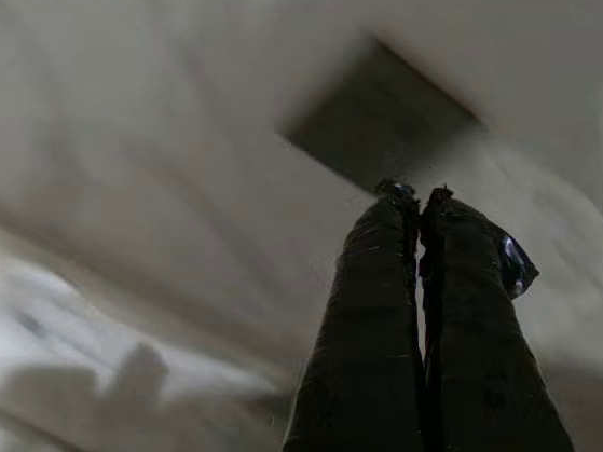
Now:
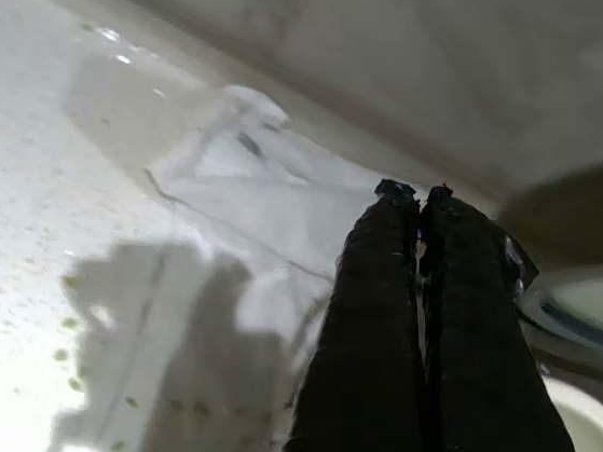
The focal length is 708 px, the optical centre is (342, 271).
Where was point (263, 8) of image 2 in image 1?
[46, 189]
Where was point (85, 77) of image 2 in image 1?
out of view
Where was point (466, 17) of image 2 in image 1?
[242, 204]
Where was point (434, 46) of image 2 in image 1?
[216, 228]
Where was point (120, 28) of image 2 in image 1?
out of view
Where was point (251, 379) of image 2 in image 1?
out of view
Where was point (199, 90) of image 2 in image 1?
out of view
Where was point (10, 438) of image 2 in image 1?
out of view
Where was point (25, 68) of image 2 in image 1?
out of view
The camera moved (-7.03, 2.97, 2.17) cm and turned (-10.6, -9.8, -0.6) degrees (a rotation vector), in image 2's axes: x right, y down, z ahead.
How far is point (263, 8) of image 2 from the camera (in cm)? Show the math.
In image 1: (46, 189)
Lens distortion: small
Corrected for the turn = (46, 189) rotated by (10.6, 9.8, 0.6) degrees = (173, 57)
Shift in x = 173 − 263 = -90 px
Pixels from centre = 173 − 342 = -169 px
Depth = (focal length × move right − pixels from centre × move ahead) ÷ shift = (708 × (-7.03) − (-169) × 2.17) ÷ (-90) = (-4977.24 − (-366.73)) ÷ (-90) = -4610.51 ÷ (-90) = 51.2 cm
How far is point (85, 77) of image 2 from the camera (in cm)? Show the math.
In image 1: out of view, so can't triangulate
Depth by eye ≈ 50.1 cm
